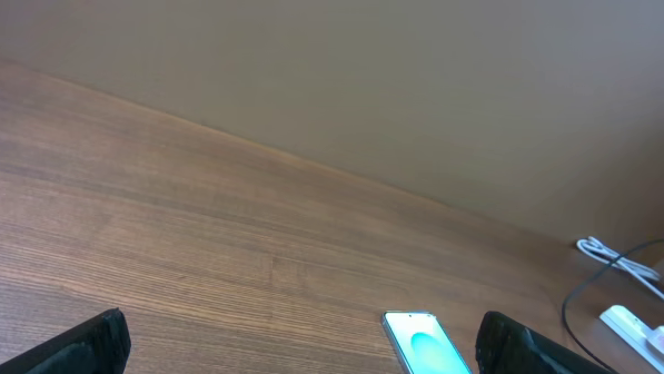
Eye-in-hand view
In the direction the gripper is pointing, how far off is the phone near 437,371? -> 0.157 meters.
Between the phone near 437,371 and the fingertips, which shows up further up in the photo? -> The fingertips.
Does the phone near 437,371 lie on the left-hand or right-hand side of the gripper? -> Right.
